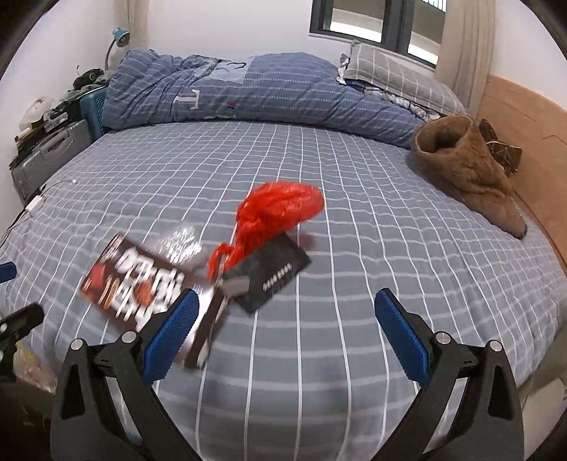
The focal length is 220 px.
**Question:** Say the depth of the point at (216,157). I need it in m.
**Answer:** 0.540

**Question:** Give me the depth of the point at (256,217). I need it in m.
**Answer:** 0.267

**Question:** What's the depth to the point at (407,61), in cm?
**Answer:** 82.3

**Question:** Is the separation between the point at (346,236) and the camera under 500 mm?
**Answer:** yes

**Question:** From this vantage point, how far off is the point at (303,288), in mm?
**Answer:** 272

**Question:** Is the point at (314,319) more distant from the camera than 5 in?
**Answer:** yes

